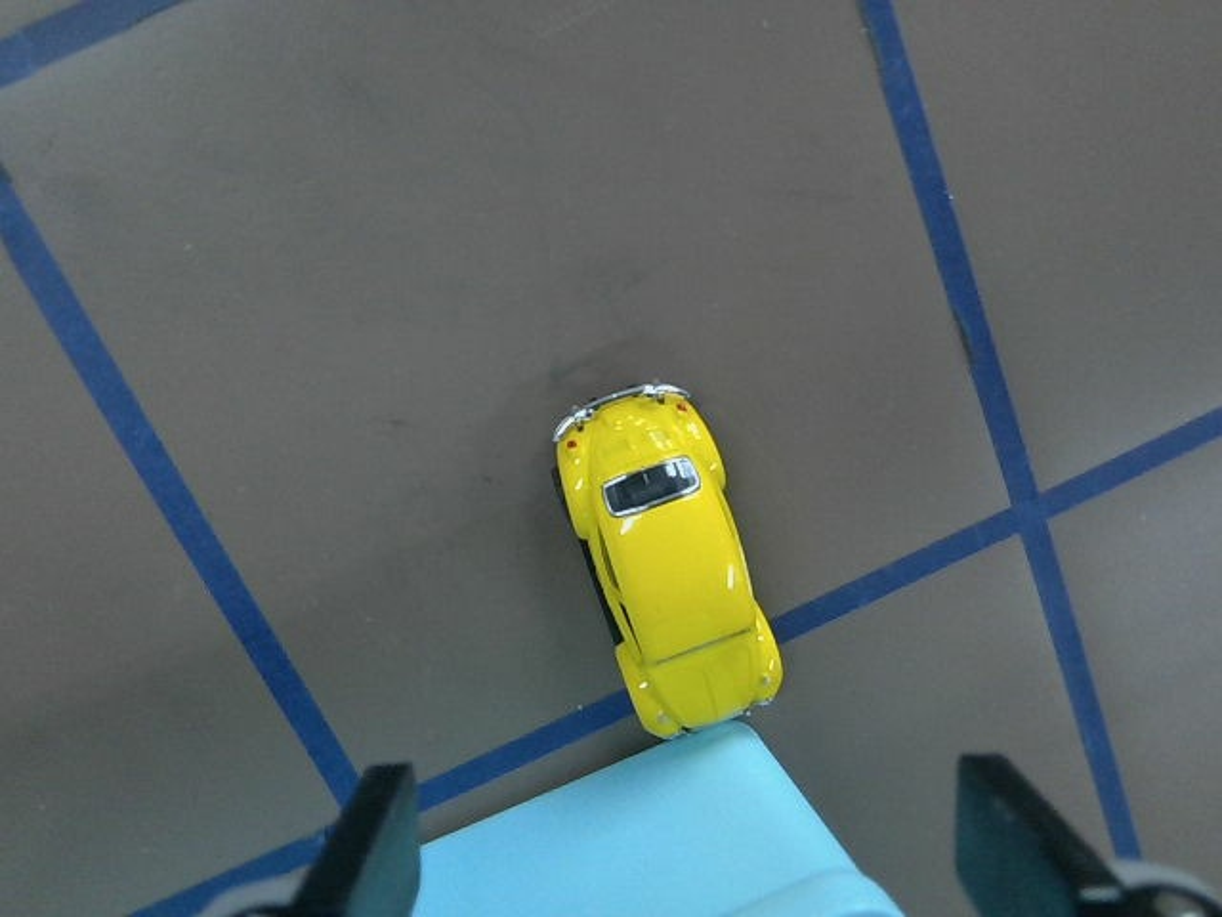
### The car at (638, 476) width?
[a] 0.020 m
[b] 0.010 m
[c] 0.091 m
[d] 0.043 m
d

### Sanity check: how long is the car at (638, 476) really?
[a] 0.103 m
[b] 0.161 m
a

